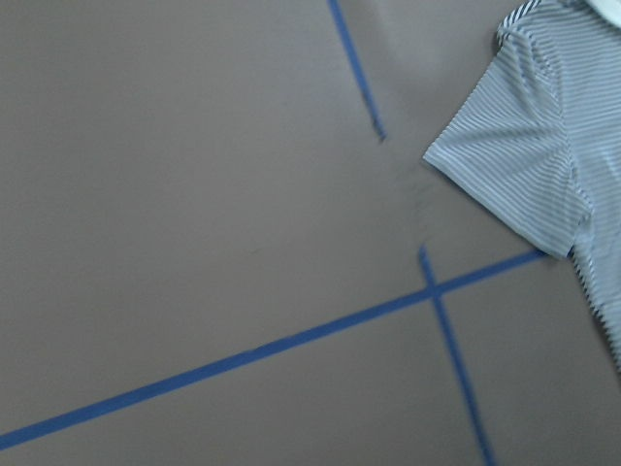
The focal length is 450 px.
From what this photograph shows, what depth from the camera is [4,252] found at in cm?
34.5

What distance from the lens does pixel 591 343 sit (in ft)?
1.432

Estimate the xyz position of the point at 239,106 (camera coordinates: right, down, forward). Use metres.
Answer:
(-0.065, -0.118, 0.412)

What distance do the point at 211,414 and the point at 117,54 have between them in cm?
31.6

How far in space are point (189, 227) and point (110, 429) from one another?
0.164 metres

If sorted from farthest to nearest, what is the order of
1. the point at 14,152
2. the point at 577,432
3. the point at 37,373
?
the point at 577,432
the point at 14,152
the point at 37,373

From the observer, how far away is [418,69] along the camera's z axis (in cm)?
46.1

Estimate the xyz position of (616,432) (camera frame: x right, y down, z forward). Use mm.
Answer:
(288, 185, 421)

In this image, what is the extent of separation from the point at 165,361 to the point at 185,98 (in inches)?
8.90

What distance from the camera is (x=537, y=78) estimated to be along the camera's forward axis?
1.612 feet

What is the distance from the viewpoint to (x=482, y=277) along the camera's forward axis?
1.400 feet

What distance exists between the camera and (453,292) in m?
0.417

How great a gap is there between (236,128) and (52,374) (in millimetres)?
246

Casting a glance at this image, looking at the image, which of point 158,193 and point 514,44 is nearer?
point 158,193

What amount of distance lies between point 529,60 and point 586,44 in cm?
8.9

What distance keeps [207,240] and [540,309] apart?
0.319m

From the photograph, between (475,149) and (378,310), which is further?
(475,149)

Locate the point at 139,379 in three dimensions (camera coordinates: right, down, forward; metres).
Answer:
(-0.132, 0.110, 0.346)

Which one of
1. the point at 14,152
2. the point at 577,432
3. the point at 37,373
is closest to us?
the point at 37,373

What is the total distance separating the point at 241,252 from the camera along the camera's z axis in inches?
15.10

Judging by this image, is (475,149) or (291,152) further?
(475,149)

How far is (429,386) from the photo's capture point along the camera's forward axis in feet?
1.291

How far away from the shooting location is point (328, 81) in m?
0.436
